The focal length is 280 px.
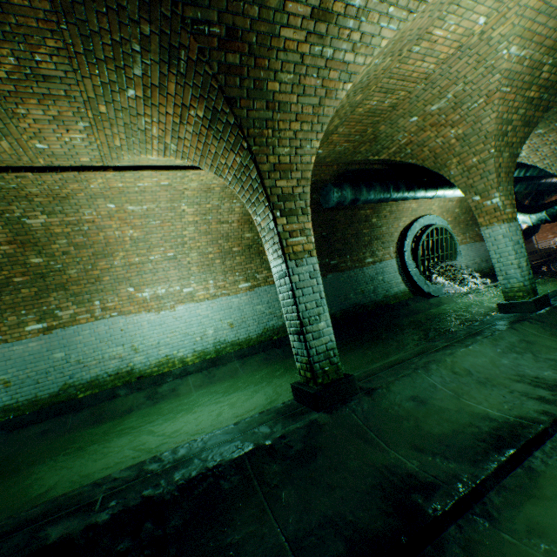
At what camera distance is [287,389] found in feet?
18.9

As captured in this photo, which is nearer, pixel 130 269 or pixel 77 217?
pixel 77 217

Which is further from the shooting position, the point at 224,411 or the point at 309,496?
the point at 224,411

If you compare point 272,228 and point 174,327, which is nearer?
point 272,228

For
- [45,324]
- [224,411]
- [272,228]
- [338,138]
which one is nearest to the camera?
[272,228]

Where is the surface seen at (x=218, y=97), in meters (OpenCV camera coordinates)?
(-0.63, -1.92, 2.96)

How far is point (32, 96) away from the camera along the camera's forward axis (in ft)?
10.8

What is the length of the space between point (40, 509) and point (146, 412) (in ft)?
11.6

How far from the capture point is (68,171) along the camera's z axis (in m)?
4.70

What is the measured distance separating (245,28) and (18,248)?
6370 millimetres

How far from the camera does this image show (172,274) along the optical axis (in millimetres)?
7551

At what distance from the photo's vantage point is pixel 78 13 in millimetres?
2557

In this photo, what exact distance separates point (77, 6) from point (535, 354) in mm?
6740

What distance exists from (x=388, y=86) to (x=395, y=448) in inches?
206

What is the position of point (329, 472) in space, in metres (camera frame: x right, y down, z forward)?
(0.46, 1.75, 2.51)

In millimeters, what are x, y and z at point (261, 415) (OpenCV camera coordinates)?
(-213, 1724, 3502)

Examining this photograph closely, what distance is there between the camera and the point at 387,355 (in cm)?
603

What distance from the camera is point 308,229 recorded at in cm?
362

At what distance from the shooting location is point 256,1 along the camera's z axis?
2553 millimetres

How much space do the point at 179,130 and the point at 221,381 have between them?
5.56 metres

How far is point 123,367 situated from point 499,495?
7272 mm

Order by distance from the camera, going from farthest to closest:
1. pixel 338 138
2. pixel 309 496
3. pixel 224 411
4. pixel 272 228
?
pixel 338 138
pixel 224 411
pixel 272 228
pixel 309 496

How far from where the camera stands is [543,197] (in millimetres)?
14789
